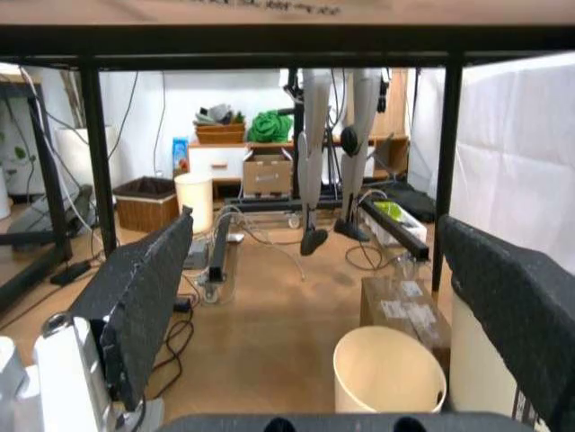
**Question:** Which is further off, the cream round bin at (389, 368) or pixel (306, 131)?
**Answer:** Pixel (306, 131).

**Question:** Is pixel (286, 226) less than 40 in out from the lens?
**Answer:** No.

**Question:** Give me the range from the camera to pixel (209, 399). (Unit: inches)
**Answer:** About 35 in.

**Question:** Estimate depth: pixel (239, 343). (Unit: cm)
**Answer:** About 108 cm.

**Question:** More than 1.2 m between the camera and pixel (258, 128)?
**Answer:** Yes.

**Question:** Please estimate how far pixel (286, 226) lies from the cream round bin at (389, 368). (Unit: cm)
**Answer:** About 135 cm.

